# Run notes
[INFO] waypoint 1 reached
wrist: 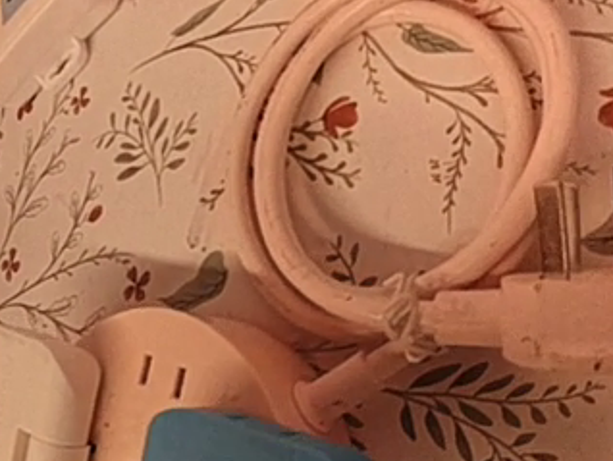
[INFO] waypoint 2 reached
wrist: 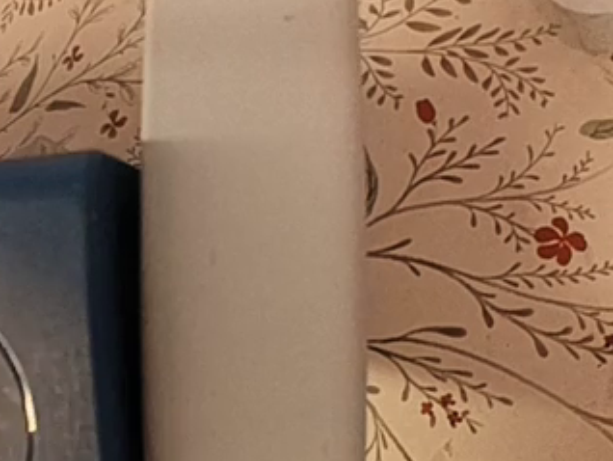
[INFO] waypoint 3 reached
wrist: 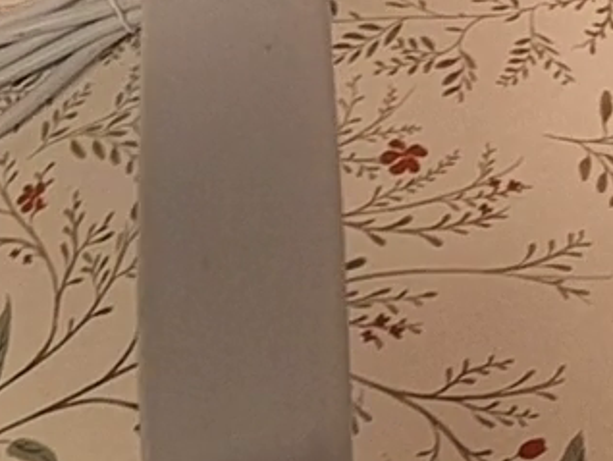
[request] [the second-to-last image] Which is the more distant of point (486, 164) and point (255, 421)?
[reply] point (486, 164)
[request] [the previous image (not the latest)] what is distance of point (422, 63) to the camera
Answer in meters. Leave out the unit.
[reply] 0.219
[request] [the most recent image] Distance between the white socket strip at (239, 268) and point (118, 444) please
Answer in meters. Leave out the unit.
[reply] 0.141
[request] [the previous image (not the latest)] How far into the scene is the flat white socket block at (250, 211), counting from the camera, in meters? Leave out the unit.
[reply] 0.073
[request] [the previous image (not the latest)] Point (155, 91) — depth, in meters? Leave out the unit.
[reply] 0.075
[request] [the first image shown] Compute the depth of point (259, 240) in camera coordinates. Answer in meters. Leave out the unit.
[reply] 0.185
